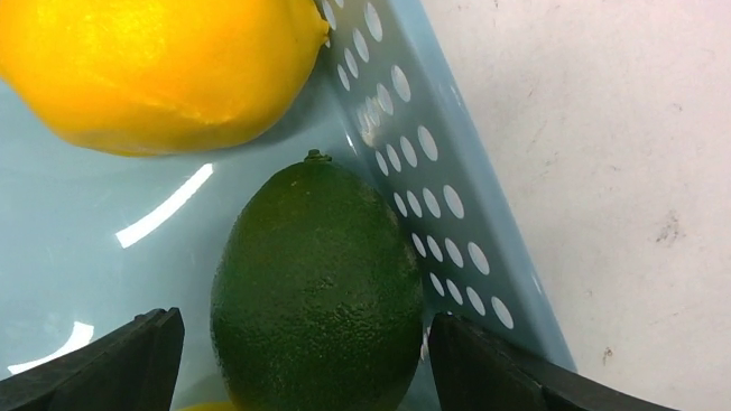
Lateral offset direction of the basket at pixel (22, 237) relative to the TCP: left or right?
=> Left
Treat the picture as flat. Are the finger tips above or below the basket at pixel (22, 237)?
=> Below
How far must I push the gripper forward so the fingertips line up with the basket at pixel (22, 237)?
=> 3.9 centimetres
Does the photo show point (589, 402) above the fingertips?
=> No
